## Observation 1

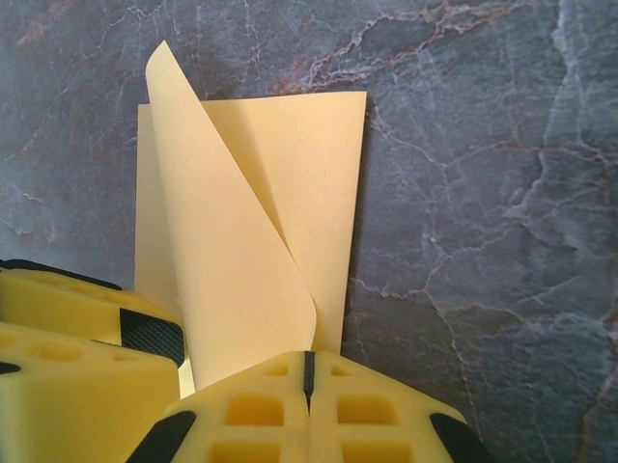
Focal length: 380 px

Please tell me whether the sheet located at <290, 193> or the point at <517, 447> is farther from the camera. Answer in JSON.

{"value": "sheet located at <290, 193>"}

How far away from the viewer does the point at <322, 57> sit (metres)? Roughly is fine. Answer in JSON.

{"value_m": 0.09}

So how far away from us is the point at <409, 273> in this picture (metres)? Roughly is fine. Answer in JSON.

{"value_m": 0.08}

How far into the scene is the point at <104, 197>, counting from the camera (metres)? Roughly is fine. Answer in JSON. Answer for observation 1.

{"value_m": 0.16}

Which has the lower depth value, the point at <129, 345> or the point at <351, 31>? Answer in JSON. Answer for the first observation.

{"value": "point at <351, 31>"}

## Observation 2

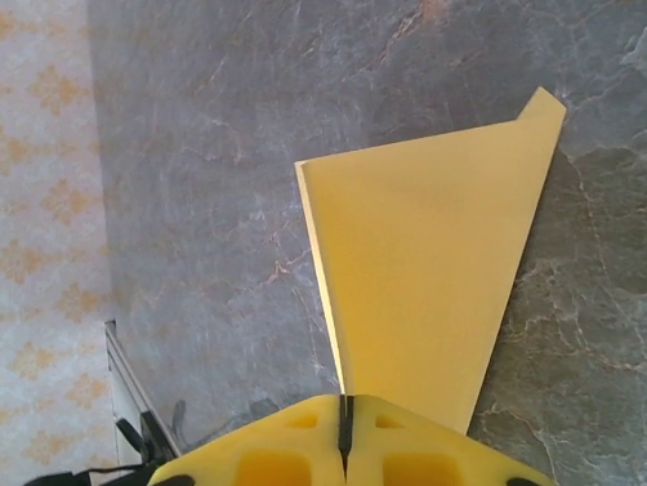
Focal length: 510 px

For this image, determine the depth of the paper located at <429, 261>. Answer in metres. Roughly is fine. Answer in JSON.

{"value_m": 0.14}

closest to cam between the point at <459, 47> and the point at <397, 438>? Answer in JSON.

{"value": "point at <397, 438>"}

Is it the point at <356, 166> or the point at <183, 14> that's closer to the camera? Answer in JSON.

{"value": "point at <356, 166>"}

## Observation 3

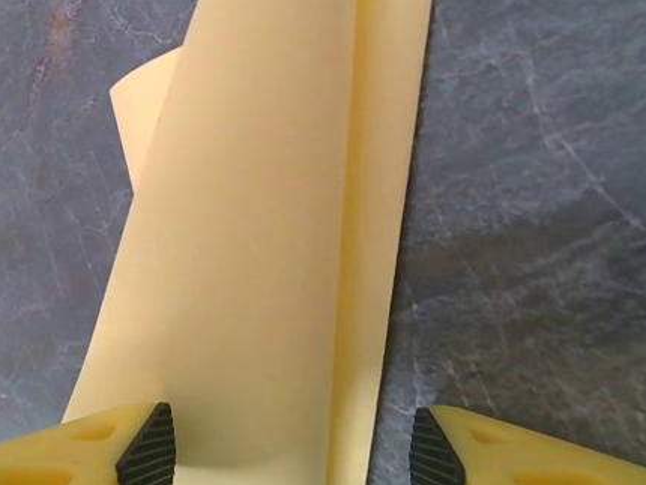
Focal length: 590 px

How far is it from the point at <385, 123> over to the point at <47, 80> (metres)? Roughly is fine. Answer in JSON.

{"value_m": 0.11}

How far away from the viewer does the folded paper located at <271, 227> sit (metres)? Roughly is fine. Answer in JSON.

{"value_m": 0.09}

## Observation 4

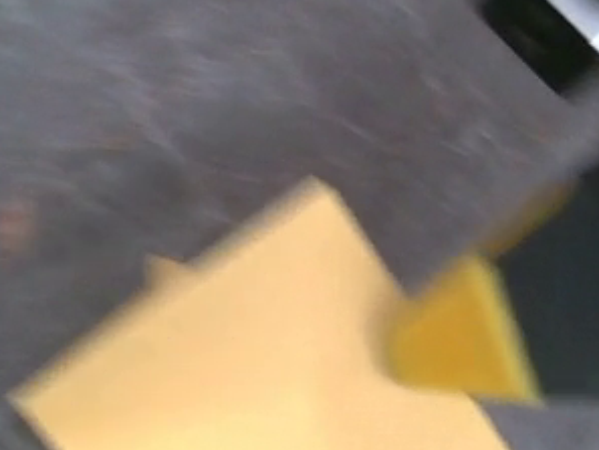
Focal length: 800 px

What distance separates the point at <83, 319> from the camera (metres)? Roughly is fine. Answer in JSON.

{"value_m": 0.24}

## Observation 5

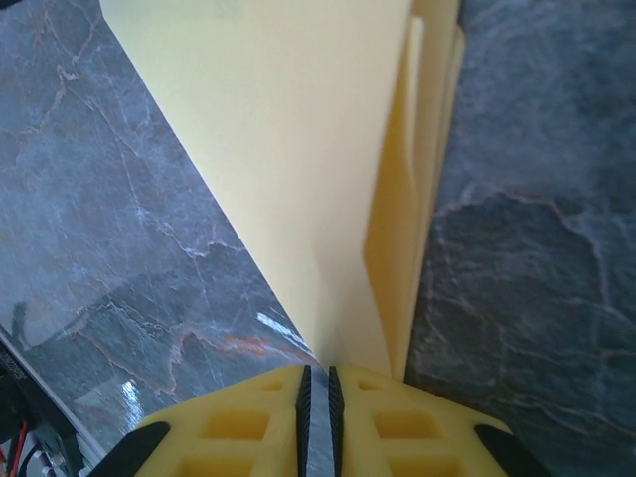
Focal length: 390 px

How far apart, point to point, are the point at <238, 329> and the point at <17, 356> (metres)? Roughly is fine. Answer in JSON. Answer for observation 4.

{"value_m": 0.07}

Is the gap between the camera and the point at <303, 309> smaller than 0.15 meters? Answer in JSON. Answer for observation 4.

{"value": false}

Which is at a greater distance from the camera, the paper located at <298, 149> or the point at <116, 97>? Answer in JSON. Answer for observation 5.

{"value": "point at <116, 97>"}

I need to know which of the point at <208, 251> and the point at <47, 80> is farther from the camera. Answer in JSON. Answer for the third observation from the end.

{"value": "point at <47, 80>"}

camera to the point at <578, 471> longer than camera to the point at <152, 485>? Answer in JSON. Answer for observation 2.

{"value": true}

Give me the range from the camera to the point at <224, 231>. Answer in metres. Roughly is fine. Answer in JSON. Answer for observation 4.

{"value_m": 0.28}

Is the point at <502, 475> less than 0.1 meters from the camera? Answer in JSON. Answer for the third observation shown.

{"value": true}

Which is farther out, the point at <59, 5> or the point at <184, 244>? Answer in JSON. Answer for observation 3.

{"value": "point at <59, 5>"}

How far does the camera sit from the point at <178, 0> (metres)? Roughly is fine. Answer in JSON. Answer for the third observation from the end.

{"value_m": 0.11}

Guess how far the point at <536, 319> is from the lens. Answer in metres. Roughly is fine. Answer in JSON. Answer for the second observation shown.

{"value_m": 0.13}

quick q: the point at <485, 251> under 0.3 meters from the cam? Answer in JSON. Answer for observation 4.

{"value": true}

